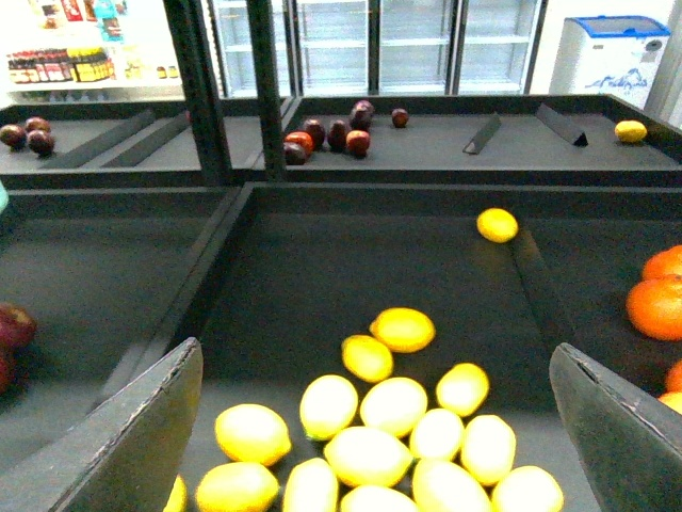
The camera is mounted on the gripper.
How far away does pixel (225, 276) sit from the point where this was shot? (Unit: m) 0.779
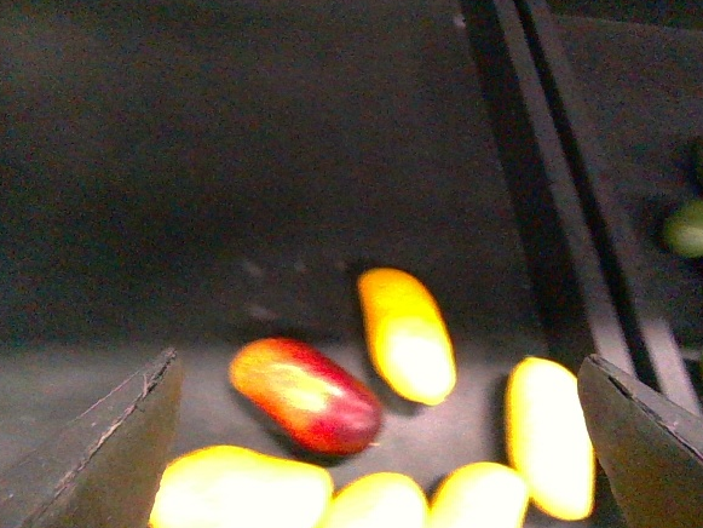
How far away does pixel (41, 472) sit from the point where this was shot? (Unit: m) 0.065
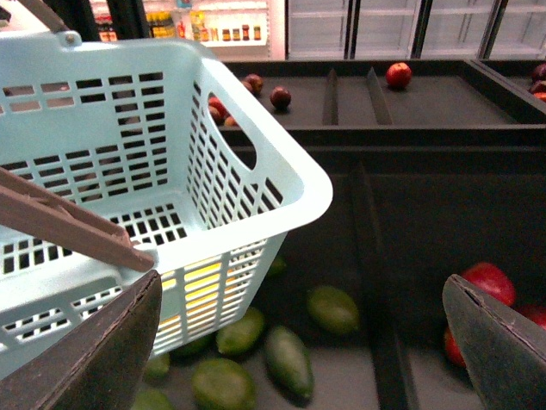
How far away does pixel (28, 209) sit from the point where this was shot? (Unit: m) 0.130
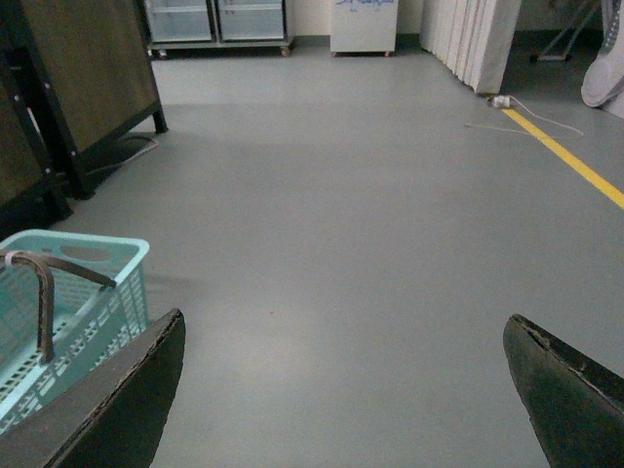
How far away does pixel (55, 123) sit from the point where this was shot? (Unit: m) 1.156
